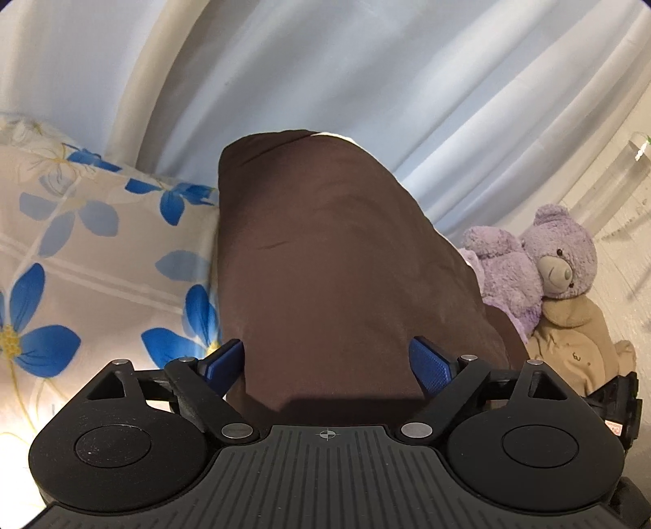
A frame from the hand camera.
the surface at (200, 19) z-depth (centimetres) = 23.4
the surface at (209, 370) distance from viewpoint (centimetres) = 10.1
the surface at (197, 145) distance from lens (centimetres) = 38.0
